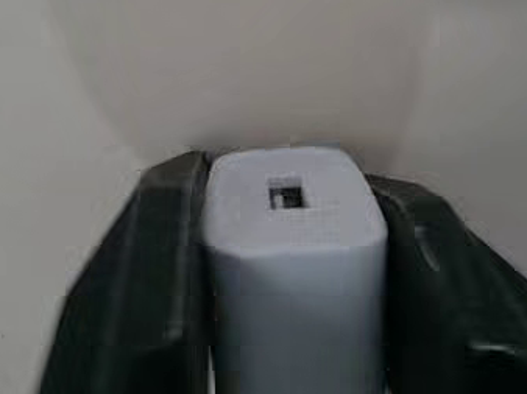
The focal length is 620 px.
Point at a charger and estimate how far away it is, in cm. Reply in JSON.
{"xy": [293, 287], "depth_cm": 7.3}
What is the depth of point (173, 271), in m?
0.066
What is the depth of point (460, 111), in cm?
10.1
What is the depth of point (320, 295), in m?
0.074
